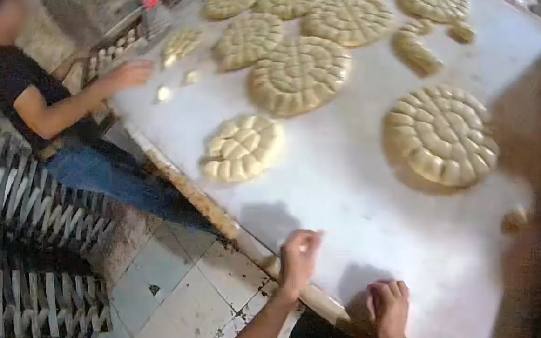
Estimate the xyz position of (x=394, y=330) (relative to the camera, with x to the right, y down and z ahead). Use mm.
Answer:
(204, 277, 400)

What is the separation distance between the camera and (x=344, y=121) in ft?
2.060

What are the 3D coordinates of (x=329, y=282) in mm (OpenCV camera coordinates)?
(119, 236, 554)

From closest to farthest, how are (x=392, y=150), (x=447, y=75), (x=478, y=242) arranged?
(x=478, y=242) < (x=392, y=150) < (x=447, y=75)

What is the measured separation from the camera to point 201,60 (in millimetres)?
917

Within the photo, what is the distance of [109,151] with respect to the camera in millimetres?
1782

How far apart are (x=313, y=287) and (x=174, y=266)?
1.437 m

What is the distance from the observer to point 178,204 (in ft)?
5.963

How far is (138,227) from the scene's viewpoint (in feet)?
6.264

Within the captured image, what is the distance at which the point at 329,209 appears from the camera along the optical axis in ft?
1.924

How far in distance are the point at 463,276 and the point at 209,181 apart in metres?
0.612

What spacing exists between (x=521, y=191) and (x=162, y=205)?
6.255ft

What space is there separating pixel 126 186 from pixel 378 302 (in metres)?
1.900

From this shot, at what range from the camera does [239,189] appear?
2.196ft

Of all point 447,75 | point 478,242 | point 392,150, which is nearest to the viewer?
point 478,242

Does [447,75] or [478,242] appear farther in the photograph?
[447,75]

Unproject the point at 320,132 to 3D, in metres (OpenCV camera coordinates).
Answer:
(0.111, -0.083, 0.636)

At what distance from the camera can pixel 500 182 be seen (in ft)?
1.463

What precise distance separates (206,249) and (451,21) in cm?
164.5

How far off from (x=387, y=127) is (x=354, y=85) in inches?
5.94

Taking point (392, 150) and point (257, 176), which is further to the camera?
point (257, 176)

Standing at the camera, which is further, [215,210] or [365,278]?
[215,210]

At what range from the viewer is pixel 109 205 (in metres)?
1.954
